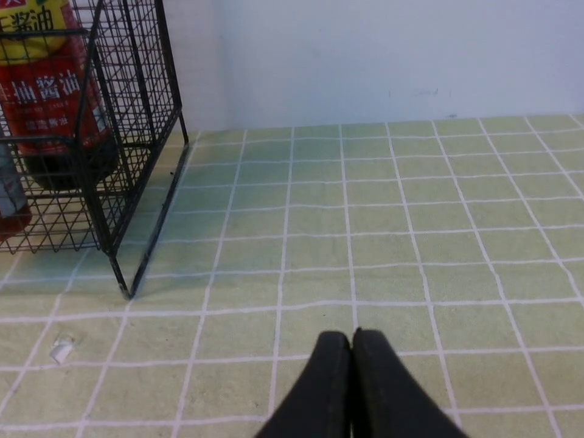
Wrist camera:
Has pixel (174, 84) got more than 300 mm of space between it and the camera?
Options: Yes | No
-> Yes
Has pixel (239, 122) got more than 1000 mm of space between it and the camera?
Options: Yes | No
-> No
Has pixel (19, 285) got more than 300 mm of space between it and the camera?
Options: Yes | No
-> Yes
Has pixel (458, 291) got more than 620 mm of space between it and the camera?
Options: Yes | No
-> No
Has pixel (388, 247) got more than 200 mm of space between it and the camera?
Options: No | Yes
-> Yes
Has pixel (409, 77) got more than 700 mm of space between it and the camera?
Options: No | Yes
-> No
